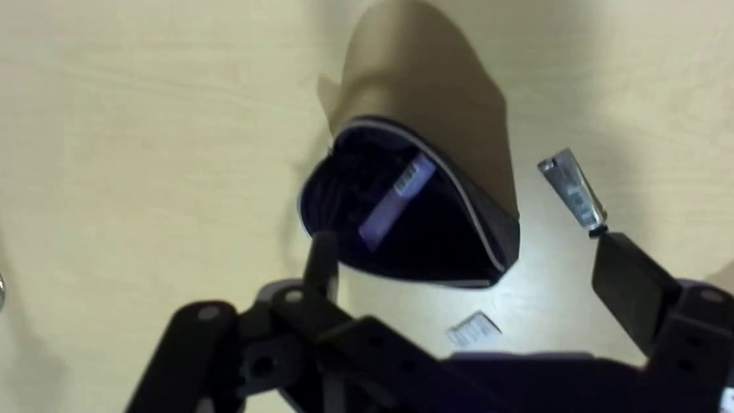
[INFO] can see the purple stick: Yes
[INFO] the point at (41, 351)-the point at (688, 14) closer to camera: point at (688, 14)
